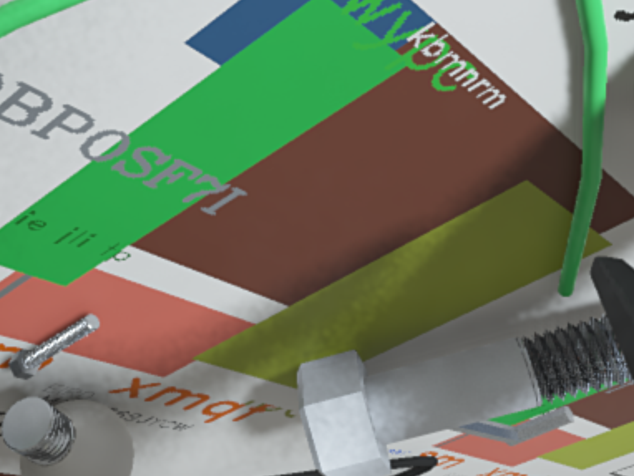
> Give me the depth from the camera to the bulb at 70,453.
229 mm
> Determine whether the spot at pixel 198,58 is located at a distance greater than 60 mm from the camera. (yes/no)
Yes
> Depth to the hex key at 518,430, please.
351 mm
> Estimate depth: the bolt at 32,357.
215 mm
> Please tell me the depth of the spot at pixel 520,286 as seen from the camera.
243 mm
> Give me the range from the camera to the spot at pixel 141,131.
155 mm
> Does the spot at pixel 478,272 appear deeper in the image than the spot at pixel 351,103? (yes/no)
Yes
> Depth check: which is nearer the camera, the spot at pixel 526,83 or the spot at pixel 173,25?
The spot at pixel 173,25
